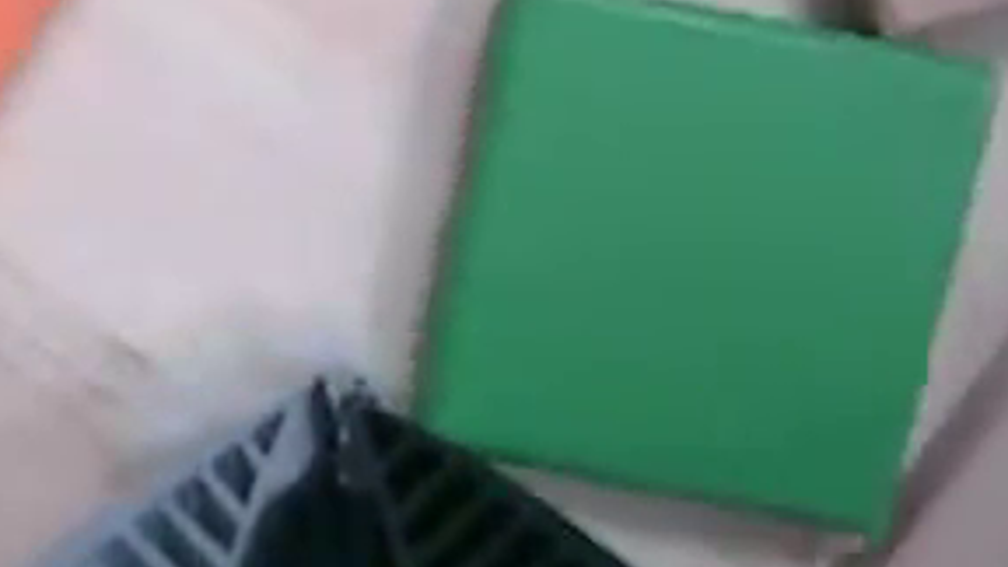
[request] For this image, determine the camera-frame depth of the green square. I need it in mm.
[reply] Roughly 124 mm from the viewpoint.
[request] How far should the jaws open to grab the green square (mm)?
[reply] I'd put it at 39 mm.
